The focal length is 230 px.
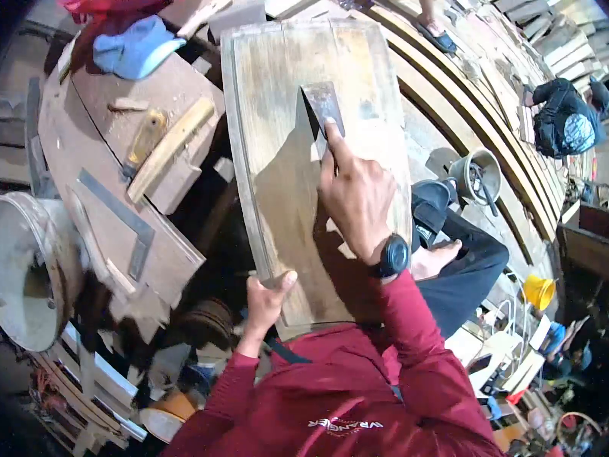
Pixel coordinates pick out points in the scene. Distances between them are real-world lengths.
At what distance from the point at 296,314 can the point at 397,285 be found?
0.635 feet

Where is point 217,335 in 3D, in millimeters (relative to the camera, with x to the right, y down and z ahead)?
(-369, 448, 859)

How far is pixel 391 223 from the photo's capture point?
1.221ft

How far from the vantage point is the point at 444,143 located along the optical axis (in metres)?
1.078

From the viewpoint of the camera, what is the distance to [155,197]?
0.324 m

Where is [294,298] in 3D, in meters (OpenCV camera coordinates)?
(-0.017, 0.120, 0.389)

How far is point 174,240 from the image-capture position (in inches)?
13.36

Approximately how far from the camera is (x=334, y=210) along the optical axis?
268mm

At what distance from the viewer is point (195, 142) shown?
31.3cm

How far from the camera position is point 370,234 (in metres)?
0.269

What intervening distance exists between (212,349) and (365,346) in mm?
746

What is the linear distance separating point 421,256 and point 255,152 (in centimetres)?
44.4

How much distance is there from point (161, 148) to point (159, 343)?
0.768m

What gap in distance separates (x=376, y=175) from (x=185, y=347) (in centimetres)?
91.6

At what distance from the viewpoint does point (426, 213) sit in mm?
489

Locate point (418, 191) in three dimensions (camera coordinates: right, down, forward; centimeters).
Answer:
(26.0, -8.5, 48.4)

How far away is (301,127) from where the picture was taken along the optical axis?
0.310 metres
